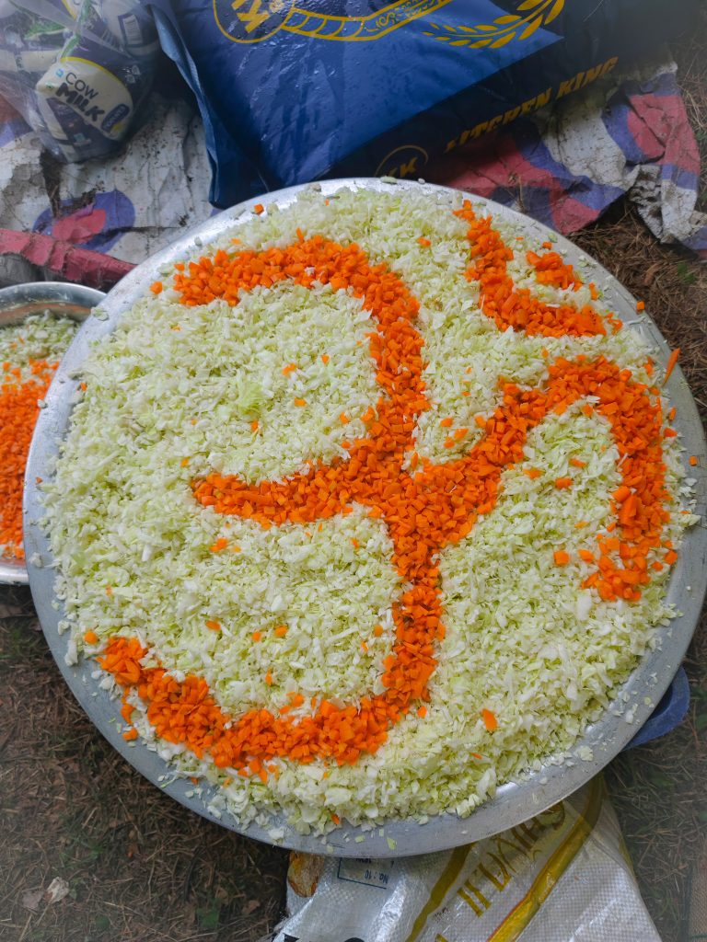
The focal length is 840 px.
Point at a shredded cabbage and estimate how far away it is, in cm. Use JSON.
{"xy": [318, 569], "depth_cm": 72.0}
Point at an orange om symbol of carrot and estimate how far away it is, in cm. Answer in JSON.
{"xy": [422, 486], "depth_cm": 73.6}
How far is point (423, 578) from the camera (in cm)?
72.7
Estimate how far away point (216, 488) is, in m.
0.740
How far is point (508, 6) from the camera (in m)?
0.854
